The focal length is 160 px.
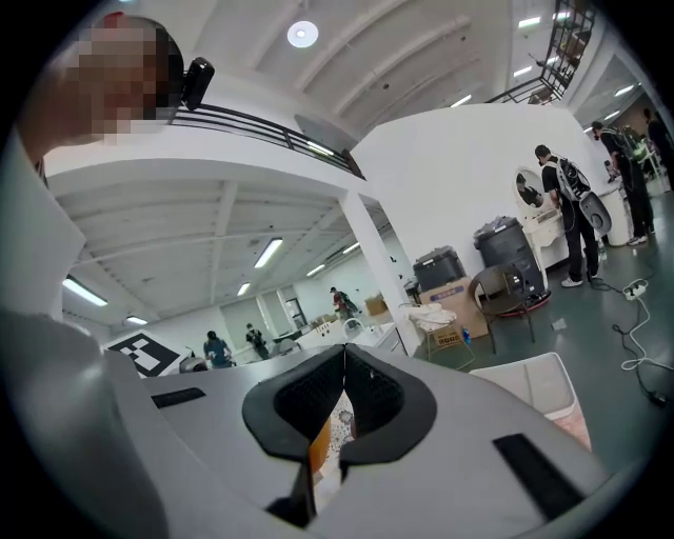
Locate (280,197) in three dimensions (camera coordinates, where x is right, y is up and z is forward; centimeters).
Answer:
(-79.5, 92.3, 190.2)

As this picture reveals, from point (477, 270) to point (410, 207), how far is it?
138.7 centimetres

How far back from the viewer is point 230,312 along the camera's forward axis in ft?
14.502

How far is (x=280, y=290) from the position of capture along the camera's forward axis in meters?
4.980

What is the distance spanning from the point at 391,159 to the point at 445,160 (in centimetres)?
90.8

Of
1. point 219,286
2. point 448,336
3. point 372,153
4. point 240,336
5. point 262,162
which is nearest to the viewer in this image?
point 262,162

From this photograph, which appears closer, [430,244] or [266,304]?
[430,244]

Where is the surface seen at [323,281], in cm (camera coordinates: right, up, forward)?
(-63.5, -48.2, 562.8)

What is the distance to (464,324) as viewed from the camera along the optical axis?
1375 millimetres

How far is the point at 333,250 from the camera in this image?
4.994 metres

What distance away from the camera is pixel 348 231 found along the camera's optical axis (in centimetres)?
421.8

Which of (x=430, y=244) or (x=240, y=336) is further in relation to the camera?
(x=240, y=336)

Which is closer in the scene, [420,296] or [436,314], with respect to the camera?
[436,314]

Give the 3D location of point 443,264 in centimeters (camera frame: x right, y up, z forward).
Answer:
(114.0, 3.7, 160.3)

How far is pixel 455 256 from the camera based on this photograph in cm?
161.3

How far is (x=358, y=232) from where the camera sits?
6.679 ft

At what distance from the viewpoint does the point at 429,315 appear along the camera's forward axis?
4.050 ft

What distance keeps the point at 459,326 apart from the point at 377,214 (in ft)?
10.821

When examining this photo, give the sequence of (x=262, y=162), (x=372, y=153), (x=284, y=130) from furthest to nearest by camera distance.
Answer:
1. (x=372, y=153)
2. (x=284, y=130)
3. (x=262, y=162)

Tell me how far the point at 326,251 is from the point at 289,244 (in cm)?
160.2

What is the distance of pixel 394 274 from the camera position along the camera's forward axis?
1.929m

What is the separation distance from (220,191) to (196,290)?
10.151 feet

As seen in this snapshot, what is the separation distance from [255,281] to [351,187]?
12.920 feet
